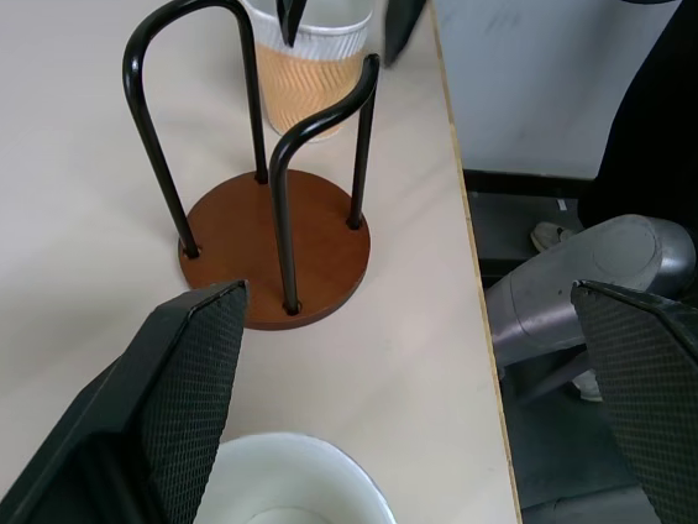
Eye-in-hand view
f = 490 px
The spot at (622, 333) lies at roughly 0.09 m from the camera.
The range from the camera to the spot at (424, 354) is 0.25 m.
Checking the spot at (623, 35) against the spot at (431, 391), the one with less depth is the spot at (431, 391).
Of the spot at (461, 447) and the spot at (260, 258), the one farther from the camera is the spot at (260, 258).
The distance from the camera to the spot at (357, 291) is 0.27 m.
